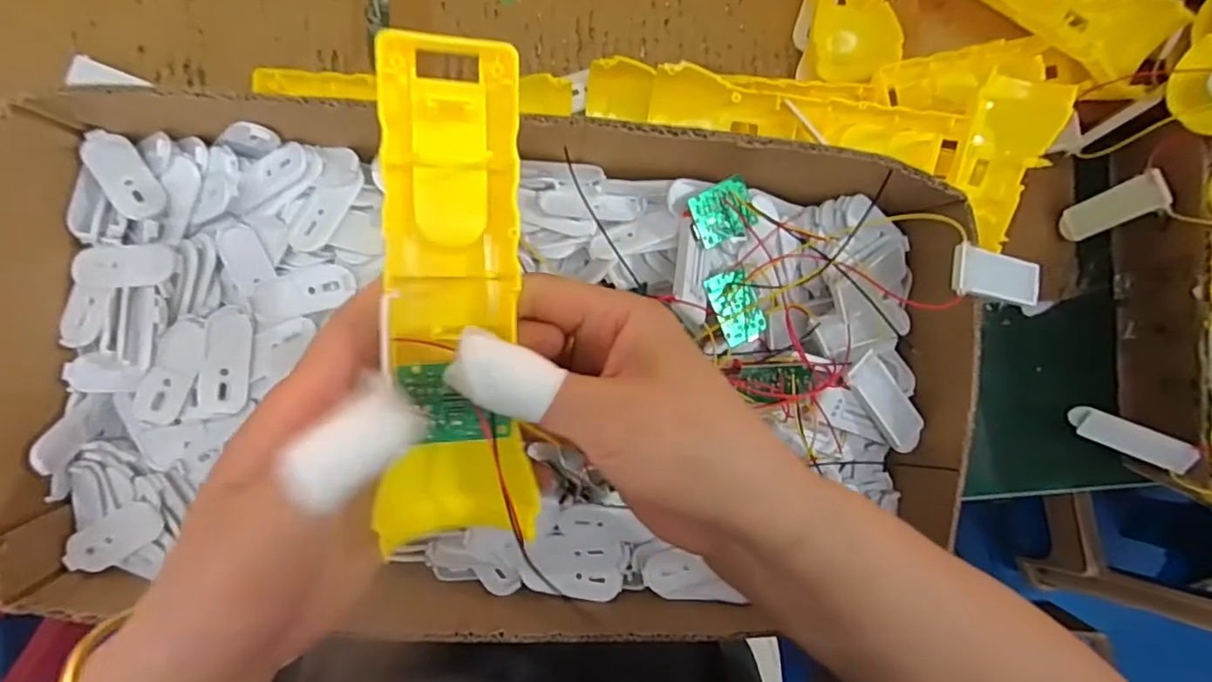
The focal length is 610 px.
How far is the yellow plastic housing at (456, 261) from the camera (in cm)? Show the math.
Edge pixels: (453, 37), (453, 532)
Physical size ≈ 16.4 cm
Size in the image = 532 − 37 = 495 px
Depth = focal length × physical size ÷ size in the image = 610 × 16.4 ÷ 495 = 20.2 cm
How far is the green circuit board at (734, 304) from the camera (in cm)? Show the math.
Edge pixels: (721, 271), (750, 342)
Physical size ≈ 3.7 cm
Size in the image = √((750 − 721)² + (342 − 271)²) = 77 px
Depth = focal length × physical size ÷ size in the image = 610 × 3.7 ÷ 77 = 29.3 cm
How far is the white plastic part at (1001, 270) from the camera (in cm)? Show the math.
Edge pixels: (953, 266), (1040, 282)
Physical size ≈ 4.1 cm
Size in the image = √((1040 − 953)² + (282 − 266)²) = 88 px
Depth = focal length × physical size ÷ size in the image = 610 × 4.1 ÷ 88 = 28.4 cm
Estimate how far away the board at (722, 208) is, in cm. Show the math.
Edge pixels: (692, 221), (751, 200)
Physical size ≈ 3.1 cm
Size in the image = √((751 − 692)² + (221 − 200)²) = 63 px
Depth = focal length × physical size ÷ size in the image = 610 × 3.1 ÷ 63 = 30.0 cm
